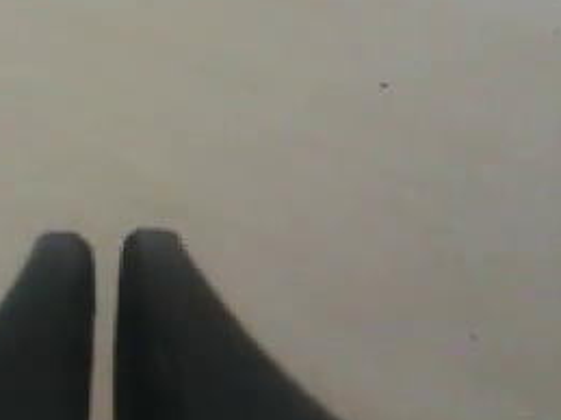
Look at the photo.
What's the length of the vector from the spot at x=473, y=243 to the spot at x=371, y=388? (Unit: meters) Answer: 0.102
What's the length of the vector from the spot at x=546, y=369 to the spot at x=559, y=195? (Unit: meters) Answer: 0.112
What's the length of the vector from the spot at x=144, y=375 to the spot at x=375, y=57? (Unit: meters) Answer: 0.481
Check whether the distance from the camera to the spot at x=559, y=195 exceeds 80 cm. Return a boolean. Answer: false
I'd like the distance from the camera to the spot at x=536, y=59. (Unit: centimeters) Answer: 60.1
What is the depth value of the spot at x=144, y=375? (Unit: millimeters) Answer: 90
